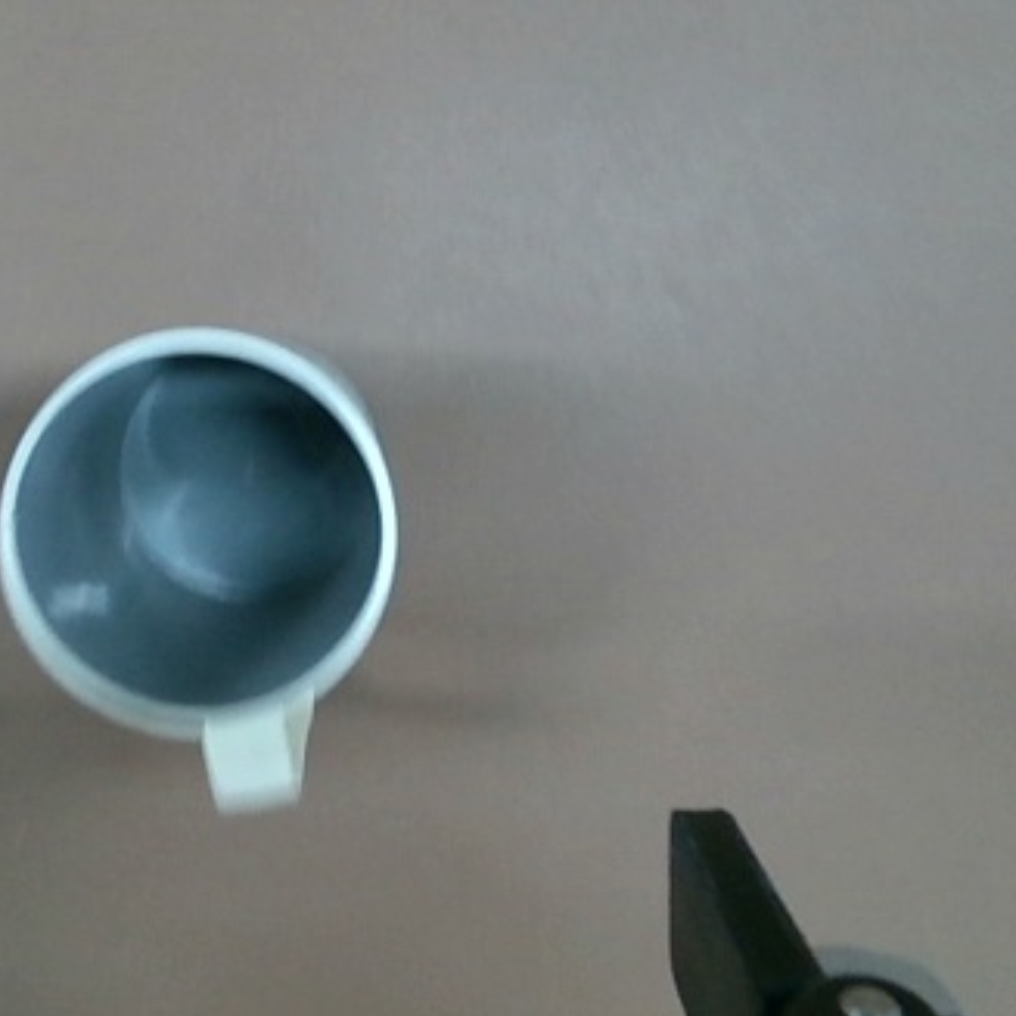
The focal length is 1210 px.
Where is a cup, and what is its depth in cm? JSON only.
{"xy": [197, 501], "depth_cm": 33.5}
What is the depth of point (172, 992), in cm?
34.7
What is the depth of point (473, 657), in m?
0.339
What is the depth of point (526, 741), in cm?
34.1
